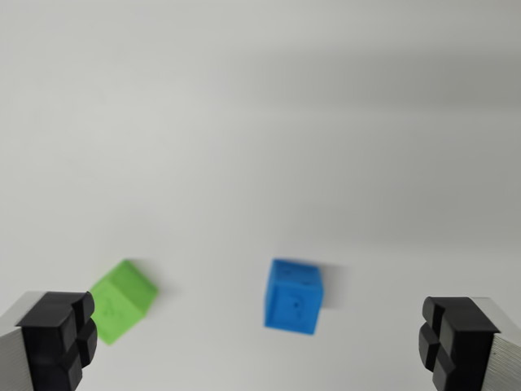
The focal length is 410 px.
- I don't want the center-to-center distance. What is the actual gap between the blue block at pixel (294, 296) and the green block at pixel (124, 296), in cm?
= 12.2
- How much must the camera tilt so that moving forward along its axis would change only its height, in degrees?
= 16
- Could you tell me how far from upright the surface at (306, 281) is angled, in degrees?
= 0
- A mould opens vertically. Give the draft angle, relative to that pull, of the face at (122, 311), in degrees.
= 86
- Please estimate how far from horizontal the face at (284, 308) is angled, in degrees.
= 3
